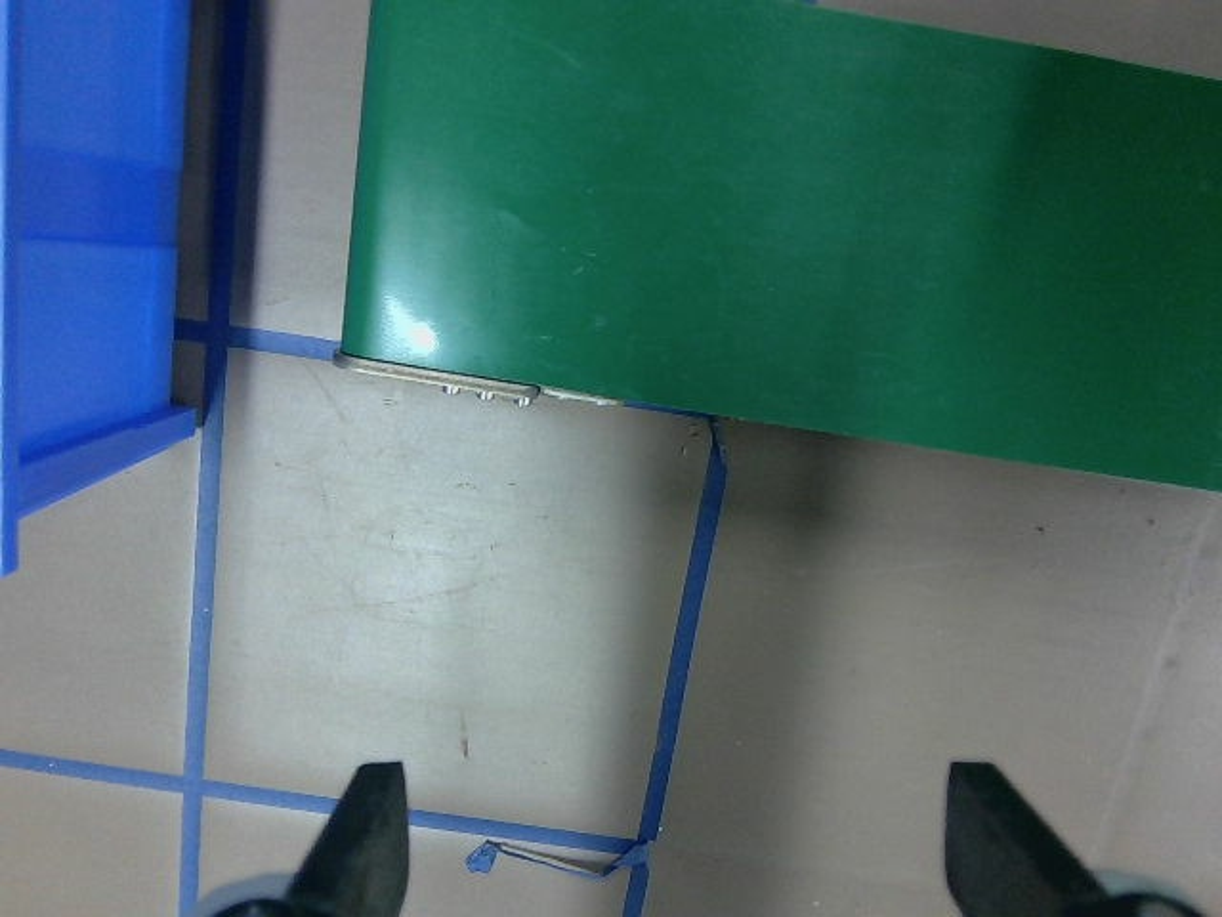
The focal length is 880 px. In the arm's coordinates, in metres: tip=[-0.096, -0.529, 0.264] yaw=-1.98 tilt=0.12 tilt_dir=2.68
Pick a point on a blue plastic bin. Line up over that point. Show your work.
Blue plastic bin: at (96, 67)
Going straight down, the gripper lands at: (645, 458)
Error right in the picture ≈ -0.197 m
Error up in the picture ≈ 0.161 m
Picture right, in the arm's axes = (cos(yaw), sin(yaw)) = (cos(-1.98), sin(-1.98)) = (-0.398, -0.917)
Picture up, in the arm's axes = (-sin(yaw), cos(yaw)) = (0.917, -0.398)
Move = error right × picture right + error up × picture up = -0.197 × (-0.398, -0.917) + 0.161 × (0.917, -0.398) = (0.226, 0.117) m
Target = tip + move = (-0.096, -0.529) + (0.226, 0.117) = (0.130, -0.412) m
Distance to move = √(0.226² + 0.117²) = 0.254 m
Lined up before moving (within 0.02 m)? 0.254 ≥ 0.02, so no
